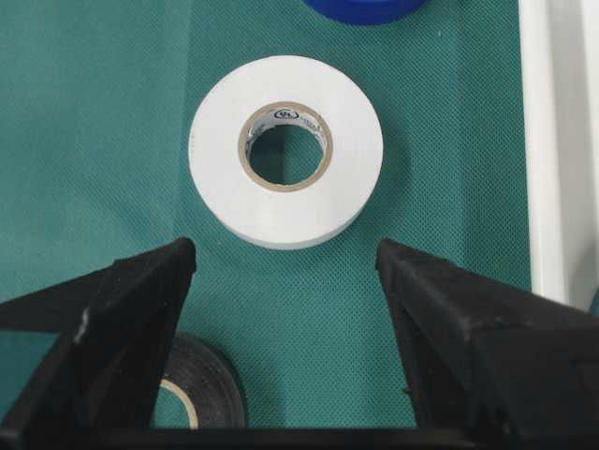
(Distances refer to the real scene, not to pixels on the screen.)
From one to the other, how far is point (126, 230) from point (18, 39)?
0.327 ft

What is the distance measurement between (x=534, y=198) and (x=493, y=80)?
75mm

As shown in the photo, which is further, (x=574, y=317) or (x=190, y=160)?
(x=190, y=160)

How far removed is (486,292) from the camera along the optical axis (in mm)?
107

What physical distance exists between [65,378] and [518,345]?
6.3 centimetres

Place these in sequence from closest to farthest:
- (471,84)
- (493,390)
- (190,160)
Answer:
(493,390)
(190,160)
(471,84)

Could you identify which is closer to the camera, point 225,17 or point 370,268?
point 370,268

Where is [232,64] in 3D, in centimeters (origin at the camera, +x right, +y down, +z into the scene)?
(-2.7, -7.3, 26.2)

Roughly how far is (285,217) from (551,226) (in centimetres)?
9.3

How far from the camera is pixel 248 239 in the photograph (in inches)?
9.25

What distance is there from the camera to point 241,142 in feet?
0.774

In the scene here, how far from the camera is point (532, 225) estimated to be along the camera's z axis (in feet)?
0.673

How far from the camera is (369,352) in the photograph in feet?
0.784

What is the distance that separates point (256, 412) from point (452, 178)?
0.123m

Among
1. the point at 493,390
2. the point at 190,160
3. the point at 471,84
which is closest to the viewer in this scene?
the point at 493,390

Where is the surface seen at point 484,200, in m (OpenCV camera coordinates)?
(0.077, -0.014, 0.249)

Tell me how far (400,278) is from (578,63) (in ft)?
0.594

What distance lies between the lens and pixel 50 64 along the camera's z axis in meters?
0.263

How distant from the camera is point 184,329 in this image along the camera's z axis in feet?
0.793

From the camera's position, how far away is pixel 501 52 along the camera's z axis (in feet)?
0.853

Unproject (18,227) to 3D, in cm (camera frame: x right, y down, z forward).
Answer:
(-11.4, -0.3, 25.1)

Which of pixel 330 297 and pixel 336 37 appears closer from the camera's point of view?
pixel 330 297

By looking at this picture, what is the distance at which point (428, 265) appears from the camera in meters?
0.125
